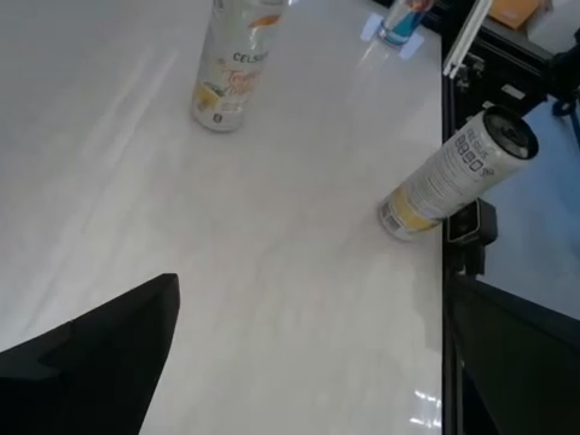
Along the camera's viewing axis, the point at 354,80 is 54 centimeters out.
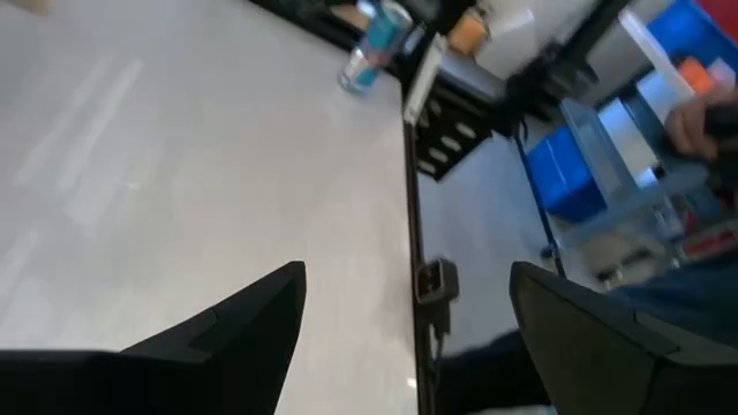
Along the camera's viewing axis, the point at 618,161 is 231 centimeters out.
